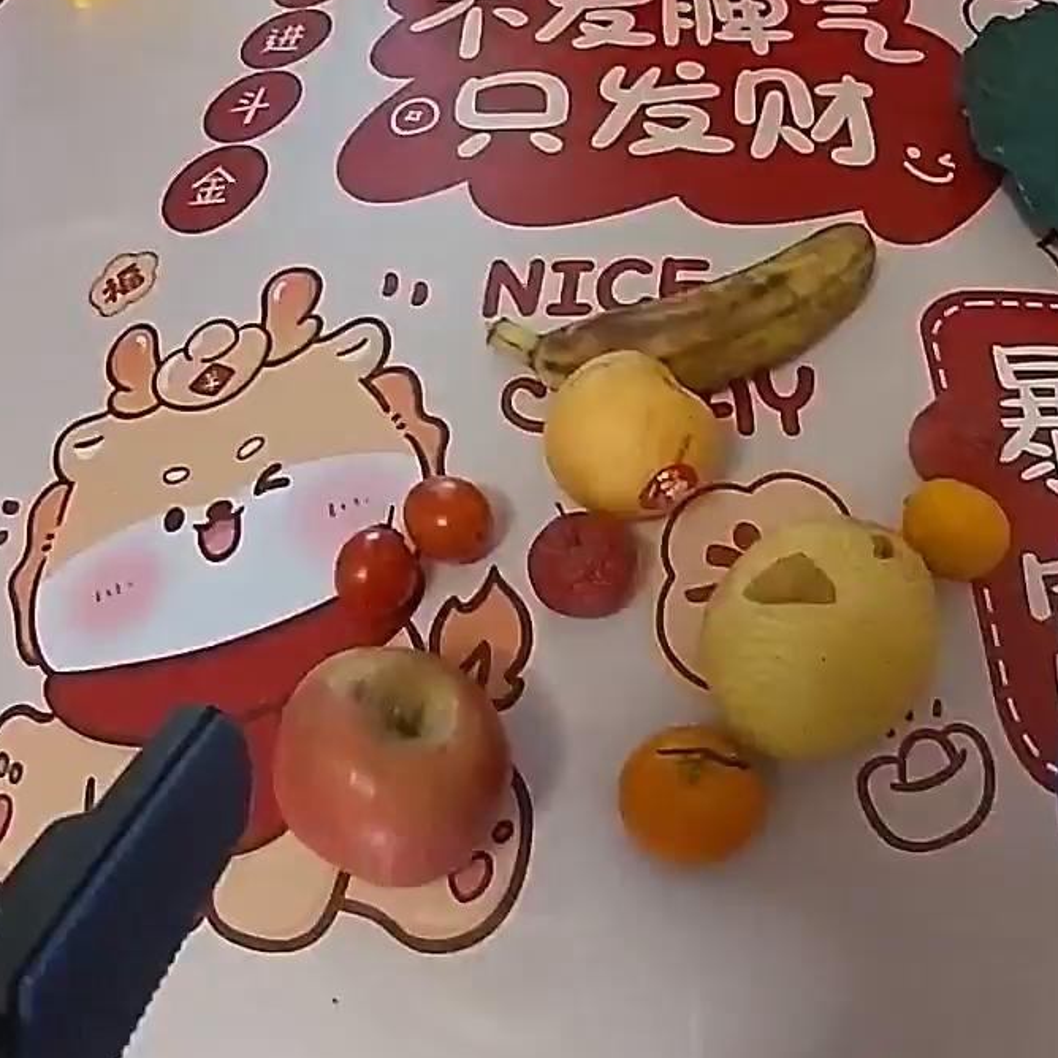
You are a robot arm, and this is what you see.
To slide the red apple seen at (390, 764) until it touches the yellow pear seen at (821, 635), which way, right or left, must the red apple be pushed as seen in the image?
right
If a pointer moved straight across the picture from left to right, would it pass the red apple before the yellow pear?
yes
